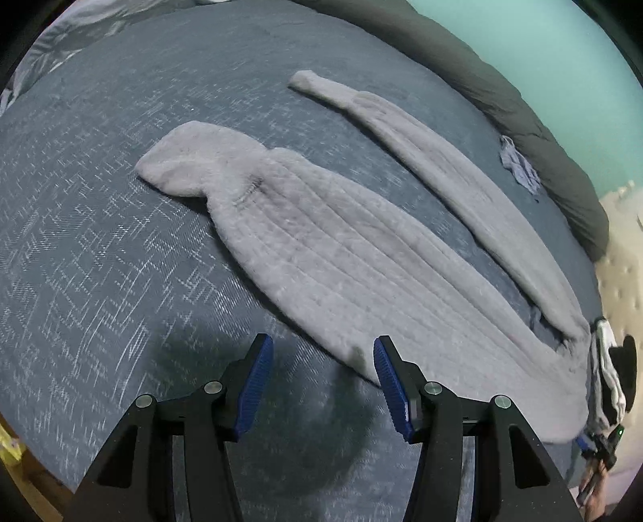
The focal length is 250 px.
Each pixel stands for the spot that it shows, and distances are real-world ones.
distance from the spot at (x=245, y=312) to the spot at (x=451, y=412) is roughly 119 mm
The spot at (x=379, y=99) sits 264 mm from the camera.
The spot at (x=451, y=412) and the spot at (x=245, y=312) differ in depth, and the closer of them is the spot at (x=451, y=412).
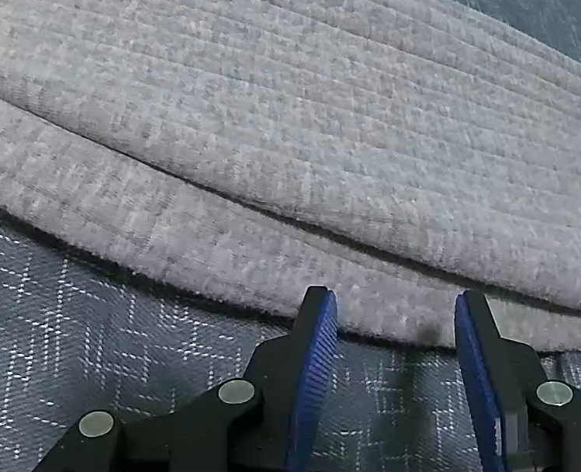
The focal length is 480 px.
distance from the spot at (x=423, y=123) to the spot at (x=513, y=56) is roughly 95 mm
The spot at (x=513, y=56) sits 224 mm from the camera.
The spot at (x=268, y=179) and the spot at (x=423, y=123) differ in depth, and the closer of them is the spot at (x=268, y=179).
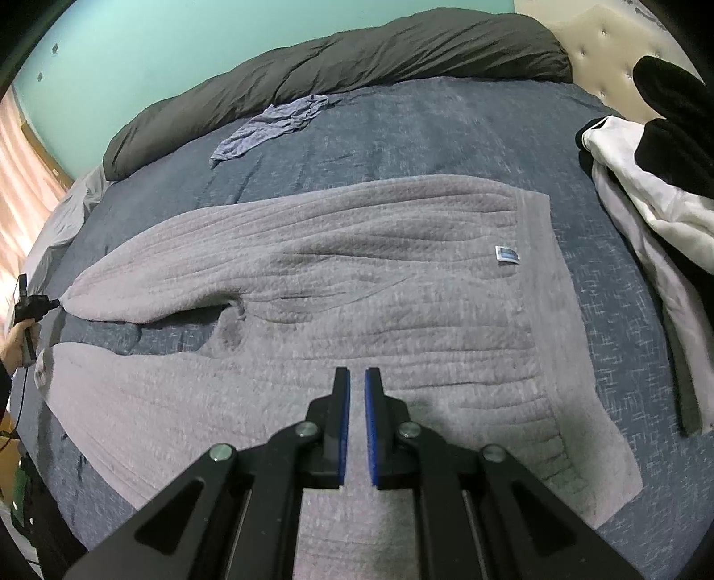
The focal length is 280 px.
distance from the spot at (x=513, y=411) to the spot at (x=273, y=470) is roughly 150 mm
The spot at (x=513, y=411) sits 146 mm from the camera.
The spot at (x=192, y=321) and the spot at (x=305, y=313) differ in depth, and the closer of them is the spot at (x=305, y=313).
